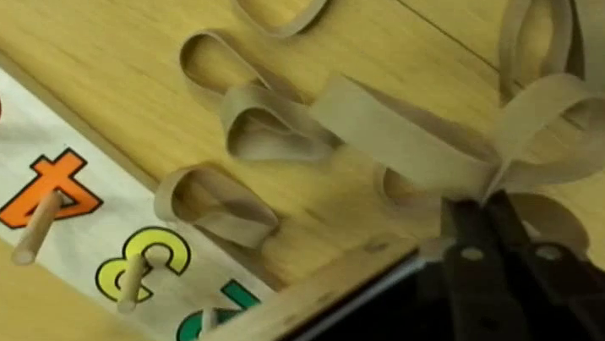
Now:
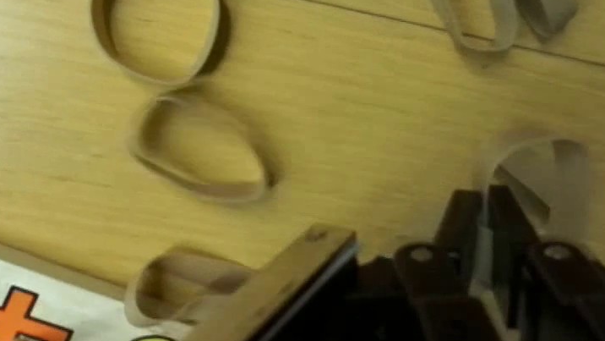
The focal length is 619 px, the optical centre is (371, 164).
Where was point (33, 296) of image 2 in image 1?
[82, 162]
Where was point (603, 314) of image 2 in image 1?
on the gripper
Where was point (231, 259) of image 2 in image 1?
[253, 190]
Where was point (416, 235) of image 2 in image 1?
[404, 222]
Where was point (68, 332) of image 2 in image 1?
[99, 201]
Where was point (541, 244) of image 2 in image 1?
on the gripper
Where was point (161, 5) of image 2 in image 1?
out of view
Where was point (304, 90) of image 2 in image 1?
[369, 75]
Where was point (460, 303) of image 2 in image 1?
on the gripper
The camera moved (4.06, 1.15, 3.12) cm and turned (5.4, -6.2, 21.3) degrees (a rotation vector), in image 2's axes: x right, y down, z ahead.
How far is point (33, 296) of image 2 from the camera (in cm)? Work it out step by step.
Match in image 1: (82, 162)
Lens distortion: small
Corrected for the turn = (82, 162) rotated by (-5.4, 6.2, -21.3) degrees = (184, 308)
Shift in x = 184 - 33 = 151 px
Pixels from centre = 184 - 371 = -187 px
Depth = (focal length × move right - pixels from centre × move ahead) / shift = (619 × 4.06 - (-187) × 3.12) / 151 = (2513.14 - (-583.44)) / 151 = 3096.58 / 151 = 20.5 cm
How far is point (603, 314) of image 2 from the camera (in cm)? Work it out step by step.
Match in image 1: it moves with the camera, so can't triangulate
Depth by eye ≈ 9.9 cm
